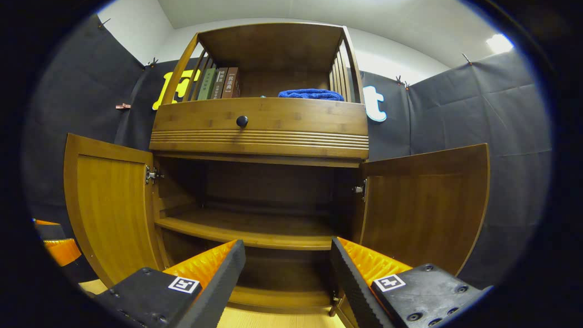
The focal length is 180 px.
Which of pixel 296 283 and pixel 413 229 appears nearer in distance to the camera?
pixel 413 229

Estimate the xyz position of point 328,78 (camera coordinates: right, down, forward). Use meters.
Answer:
(0.195, -0.506, 0.830)

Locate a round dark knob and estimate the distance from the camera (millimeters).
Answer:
[242,121], 359 millimeters

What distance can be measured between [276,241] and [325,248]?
0.123 metres

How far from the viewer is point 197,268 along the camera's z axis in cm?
8.6

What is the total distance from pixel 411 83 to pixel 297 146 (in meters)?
1.442

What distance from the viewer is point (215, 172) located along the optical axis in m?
0.757

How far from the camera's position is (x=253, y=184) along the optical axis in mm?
764

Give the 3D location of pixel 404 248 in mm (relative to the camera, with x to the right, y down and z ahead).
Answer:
(176, 150, 209)

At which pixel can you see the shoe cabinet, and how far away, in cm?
(262, 140), 37.3 cm

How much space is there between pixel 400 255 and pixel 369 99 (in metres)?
1.068

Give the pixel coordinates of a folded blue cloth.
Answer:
[311, 94]

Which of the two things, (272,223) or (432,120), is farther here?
(432,120)

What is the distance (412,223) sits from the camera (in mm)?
207

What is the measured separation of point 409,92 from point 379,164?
126.3 centimetres

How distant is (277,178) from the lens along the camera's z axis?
77.4 cm

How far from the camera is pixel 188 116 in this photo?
0.378m

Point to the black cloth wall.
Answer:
(508, 123)

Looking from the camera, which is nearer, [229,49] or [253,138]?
[253,138]

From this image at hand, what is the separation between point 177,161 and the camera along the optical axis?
0.510 metres

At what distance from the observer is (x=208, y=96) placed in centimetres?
60.6
